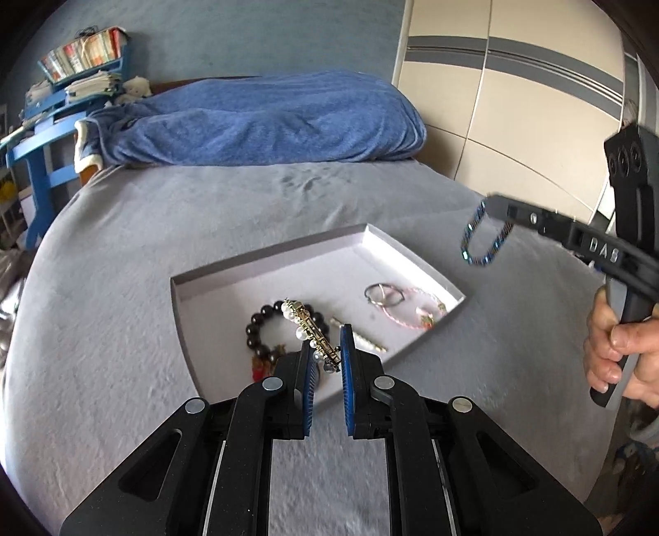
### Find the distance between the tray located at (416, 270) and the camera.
33.6 cm.

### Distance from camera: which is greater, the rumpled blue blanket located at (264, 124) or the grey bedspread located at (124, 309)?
The rumpled blue blanket.

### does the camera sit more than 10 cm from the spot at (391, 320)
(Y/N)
Y.

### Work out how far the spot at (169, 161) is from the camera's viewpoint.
65.6 cm.

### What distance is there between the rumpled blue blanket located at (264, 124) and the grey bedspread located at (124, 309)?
75.8 cm.

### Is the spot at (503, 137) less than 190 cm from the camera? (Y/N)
Y.

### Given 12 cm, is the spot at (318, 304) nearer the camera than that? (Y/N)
N.

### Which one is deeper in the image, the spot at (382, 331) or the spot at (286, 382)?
The spot at (382, 331).

